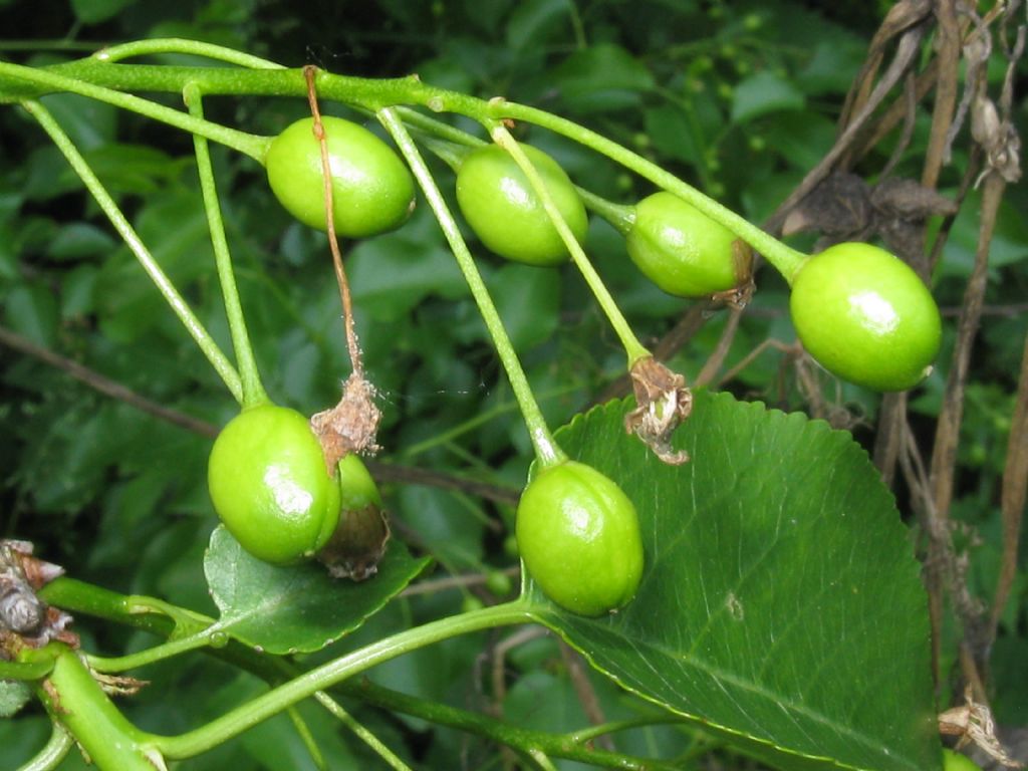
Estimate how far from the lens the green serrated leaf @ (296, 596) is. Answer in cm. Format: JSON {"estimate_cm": 10.5}
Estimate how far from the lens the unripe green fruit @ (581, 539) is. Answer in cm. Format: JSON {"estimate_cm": 9.1}
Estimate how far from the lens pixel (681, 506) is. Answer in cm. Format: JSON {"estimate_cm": 10.5}
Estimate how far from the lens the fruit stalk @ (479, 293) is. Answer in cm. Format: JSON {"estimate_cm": 9.3}
